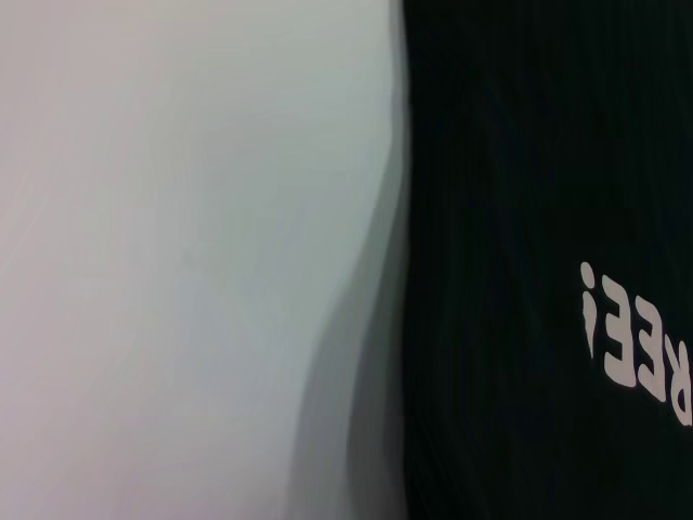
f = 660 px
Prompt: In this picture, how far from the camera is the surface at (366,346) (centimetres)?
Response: I'd say 20.4 cm.

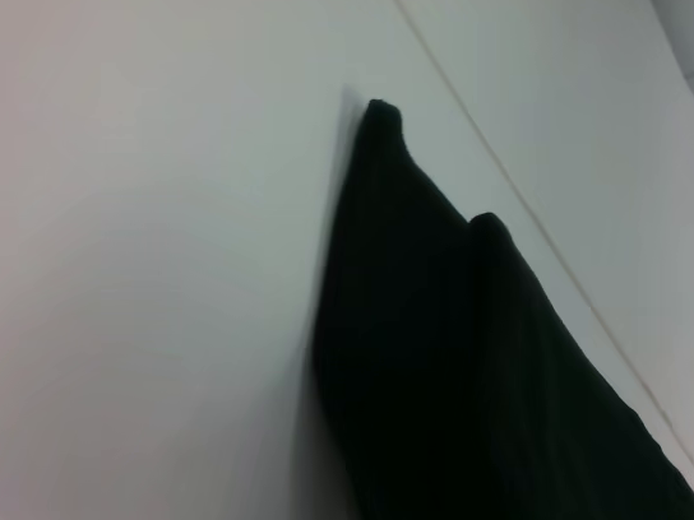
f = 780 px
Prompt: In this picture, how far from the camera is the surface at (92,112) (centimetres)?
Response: I'd say 16.8 cm.

